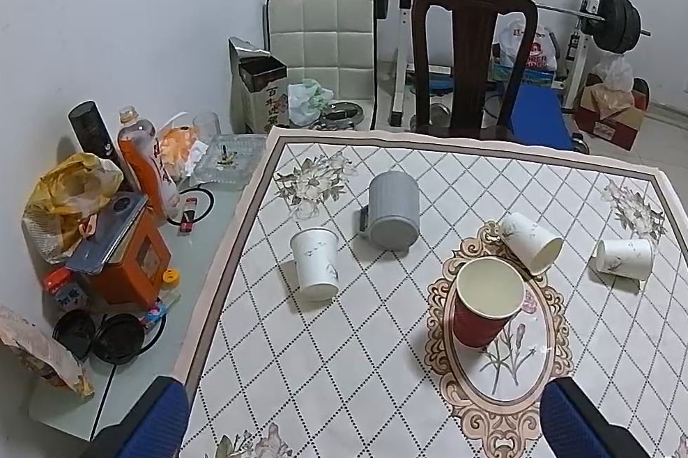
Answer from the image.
Cutting a strip off one side of this photo to lose the red paper cup located at (484, 305) but keep the white paper cup located at (314, 265), which side should I cut, left or right?
right
Which way, right or left, should the robot turn its wrist to bring the red paper cup located at (484, 305) to the middle of the picture?
right
